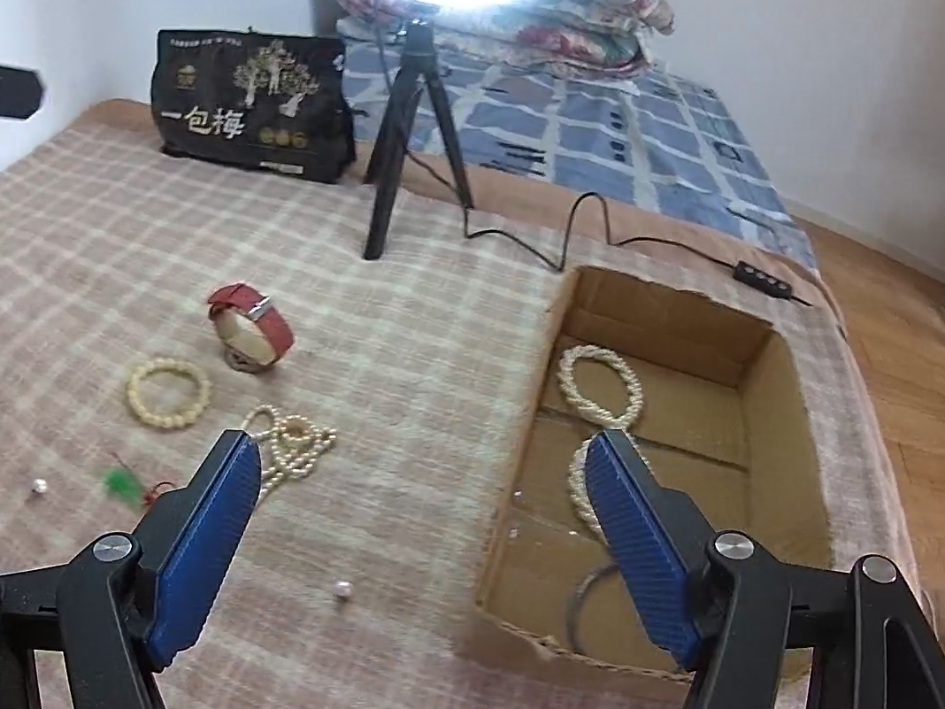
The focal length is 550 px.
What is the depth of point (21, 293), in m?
0.352
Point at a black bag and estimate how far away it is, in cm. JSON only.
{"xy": [254, 110], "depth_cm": 51.2}
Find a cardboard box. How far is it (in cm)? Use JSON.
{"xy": [780, 389], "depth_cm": 29.5}
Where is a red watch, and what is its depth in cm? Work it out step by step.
Position in the image: (251, 327)
Edge pixels: (234, 283), (268, 370)
Size in the image = √((268 − 234)² + (370 − 283)²) = 93 px
Real size ≈ 5.7 cm
Depth = focal length × real size ÷ size in the image = 550 × 5.7 ÷ 93 = 33.7 cm
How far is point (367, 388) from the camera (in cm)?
33.2
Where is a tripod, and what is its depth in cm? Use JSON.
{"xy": [392, 157], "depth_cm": 43.7}
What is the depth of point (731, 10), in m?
1.201
